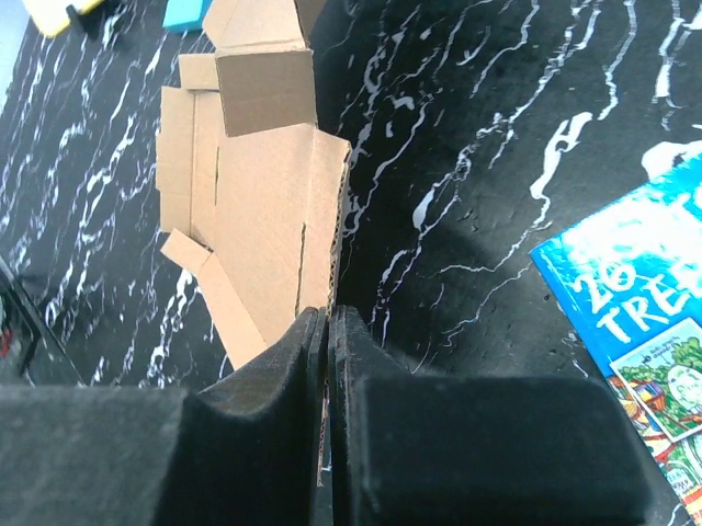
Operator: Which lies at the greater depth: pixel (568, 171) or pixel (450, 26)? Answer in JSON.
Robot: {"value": "pixel (450, 26)"}
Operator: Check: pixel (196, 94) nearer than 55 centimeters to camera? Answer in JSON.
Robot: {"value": true}
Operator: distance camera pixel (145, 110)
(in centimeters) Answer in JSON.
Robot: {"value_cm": 46.4}
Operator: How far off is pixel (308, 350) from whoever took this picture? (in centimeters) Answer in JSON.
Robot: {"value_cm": 10.8}
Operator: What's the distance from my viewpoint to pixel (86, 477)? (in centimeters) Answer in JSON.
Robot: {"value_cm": 3.0}
